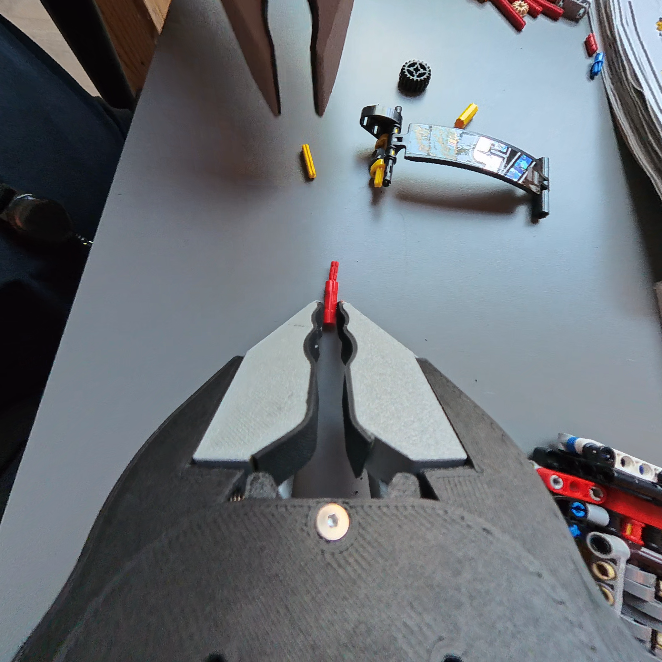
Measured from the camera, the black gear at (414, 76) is 184 millimetres away.
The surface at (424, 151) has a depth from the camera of 154 millimetres.
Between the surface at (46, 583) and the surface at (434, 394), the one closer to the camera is the surface at (434, 394).
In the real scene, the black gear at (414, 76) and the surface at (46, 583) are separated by 339 millimetres, point to point.
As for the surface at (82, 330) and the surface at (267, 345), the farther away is the surface at (82, 330).
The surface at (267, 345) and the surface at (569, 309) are 169 millimetres apart.
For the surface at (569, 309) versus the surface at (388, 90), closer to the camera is the surface at (569, 309).
